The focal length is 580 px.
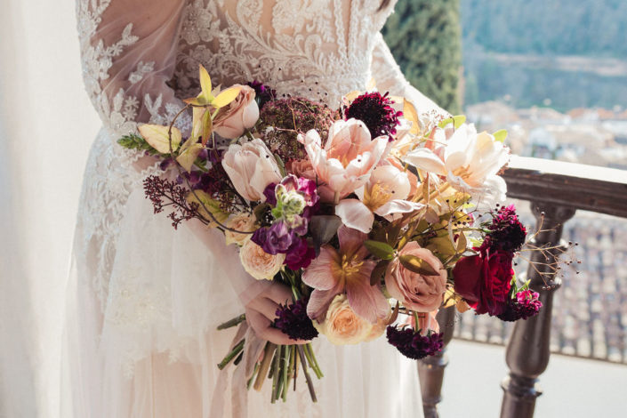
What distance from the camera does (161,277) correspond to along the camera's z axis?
104 centimetres

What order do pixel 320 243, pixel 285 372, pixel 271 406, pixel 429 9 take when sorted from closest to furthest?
1. pixel 320 243
2. pixel 285 372
3. pixel 271 406
4. pixel 429 9

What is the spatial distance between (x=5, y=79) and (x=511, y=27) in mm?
12667

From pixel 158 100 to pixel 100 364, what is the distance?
1.79 ft

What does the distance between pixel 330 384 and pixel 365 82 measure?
0.63m

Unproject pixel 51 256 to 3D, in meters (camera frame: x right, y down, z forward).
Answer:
(-0.70, 0.13, 1.54)

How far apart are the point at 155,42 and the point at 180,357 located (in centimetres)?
57

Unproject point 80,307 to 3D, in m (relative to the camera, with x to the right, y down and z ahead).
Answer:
(-0.49, 0.21, 1.22)

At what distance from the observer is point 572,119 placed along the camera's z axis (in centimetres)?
1119

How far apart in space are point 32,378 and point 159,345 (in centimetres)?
72

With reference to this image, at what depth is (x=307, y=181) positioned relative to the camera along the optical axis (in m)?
0.71

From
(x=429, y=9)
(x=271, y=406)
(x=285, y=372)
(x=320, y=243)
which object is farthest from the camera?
(x=429, y=9)

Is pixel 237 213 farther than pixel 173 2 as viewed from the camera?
No

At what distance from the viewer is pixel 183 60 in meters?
1.12

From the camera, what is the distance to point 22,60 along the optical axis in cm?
139

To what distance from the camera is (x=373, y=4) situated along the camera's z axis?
3.88ft

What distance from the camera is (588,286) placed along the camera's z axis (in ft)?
22.9

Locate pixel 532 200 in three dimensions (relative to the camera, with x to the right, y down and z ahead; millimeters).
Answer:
(521, -20, 1376)

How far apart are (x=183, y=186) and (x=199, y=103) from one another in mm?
150

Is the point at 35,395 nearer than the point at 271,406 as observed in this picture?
No

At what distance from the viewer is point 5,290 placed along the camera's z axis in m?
1.48

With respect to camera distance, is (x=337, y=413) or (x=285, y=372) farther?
(x=337, y=413)

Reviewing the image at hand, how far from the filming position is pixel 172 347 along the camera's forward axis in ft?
3.44
